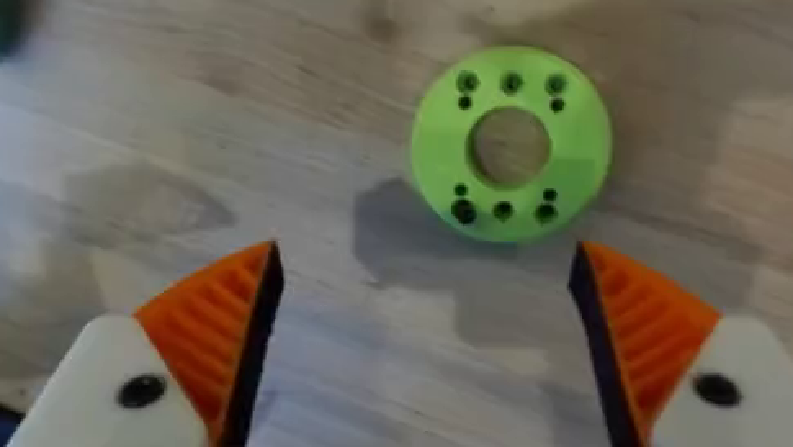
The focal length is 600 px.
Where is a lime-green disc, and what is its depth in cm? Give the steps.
Position in the image: (522, 79)
Edge pixels: (411, 144), (610, 144)
Apparent size = 610 - 411 = 199 px
True size: about 8.8 cm
Depth = focal length * true size / apparent size = 600 * 8.8 / 199 = 26.5 cm
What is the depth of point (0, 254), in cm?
36.2
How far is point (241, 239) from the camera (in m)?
0.33
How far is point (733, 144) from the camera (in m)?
0.26
